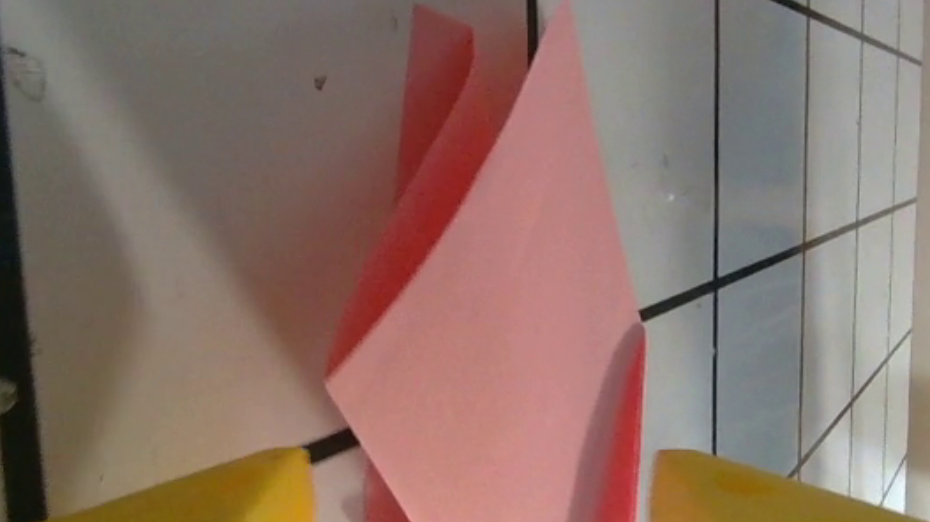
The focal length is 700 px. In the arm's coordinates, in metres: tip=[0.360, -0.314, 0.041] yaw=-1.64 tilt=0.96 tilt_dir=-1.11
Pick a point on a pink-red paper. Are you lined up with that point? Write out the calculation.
Pink-red paper: at (484, 378)
Going straight down, the gripper lands at: (354, 442)
Error right in the image ~ 0.025 m
Error up in the image ~ 0.007 m
Image right, in the arm's axes = (cos(yaw), sin(yaw)) = (cos(-1.64), sin(-1.64)) = (-0.069, -0.998)
Image up, in the arm's axes = (-sin(yaw), cos(yaw)) = (0.998, -0.069)
Move = error right * image right + error up * image up = 0.025 * (-0.069, -0.998) + 0.007 * (0.998, -0.069) = (0.005, -0.025) m
Goal = tip + move = (0.360, -0.314) + (0.005, -0.025) = (0.365, -0.339) m
Length of the move = sqrt(0.005**2 + (-0.025)**2) = 0.025 m
Lined up (within 0.02 m)? 0.025 >= 0.02, so no
